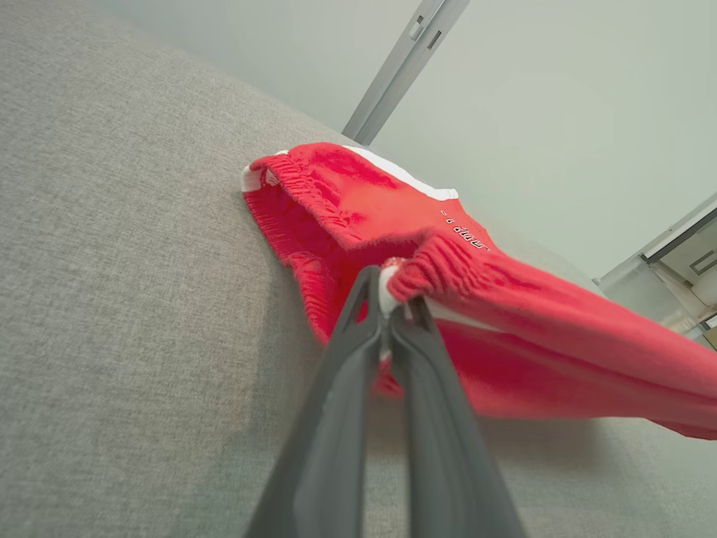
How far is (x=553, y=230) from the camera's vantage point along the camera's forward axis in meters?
1.04

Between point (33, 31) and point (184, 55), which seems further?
point (184, 55)

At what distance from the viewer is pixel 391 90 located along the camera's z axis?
0.71 m

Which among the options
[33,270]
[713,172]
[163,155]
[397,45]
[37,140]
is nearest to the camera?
[33,270]

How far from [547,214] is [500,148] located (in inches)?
11.50

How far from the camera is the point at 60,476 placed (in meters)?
0.12

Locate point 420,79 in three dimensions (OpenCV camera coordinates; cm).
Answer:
(12.3, -37.6, 70.2)

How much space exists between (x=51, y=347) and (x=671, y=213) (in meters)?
1.43

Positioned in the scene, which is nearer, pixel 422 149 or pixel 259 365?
pixel 259 365

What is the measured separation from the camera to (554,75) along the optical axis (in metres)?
0.72

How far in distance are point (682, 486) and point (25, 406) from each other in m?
0.49

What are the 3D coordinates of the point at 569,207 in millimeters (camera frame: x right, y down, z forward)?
(592, -173, 987)

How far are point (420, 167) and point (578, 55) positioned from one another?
0.39 metres

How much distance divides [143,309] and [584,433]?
1.043 ft

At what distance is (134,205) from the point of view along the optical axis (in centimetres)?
18.5

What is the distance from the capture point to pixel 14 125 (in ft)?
0.58

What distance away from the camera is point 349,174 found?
0.758 ft

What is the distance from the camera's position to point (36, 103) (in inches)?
7.55

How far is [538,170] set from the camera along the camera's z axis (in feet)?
2.92

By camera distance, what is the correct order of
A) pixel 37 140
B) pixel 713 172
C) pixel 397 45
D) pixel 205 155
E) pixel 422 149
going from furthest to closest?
pixel 713 172 > pixel 422 149 > pixel 397 45 > pixel 205 155 > pixel 37 140

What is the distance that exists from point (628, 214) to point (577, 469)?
1.07 m

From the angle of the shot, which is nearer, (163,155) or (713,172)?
(163,155)

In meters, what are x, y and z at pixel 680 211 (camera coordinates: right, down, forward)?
(0.987, -0.175, 1.047)
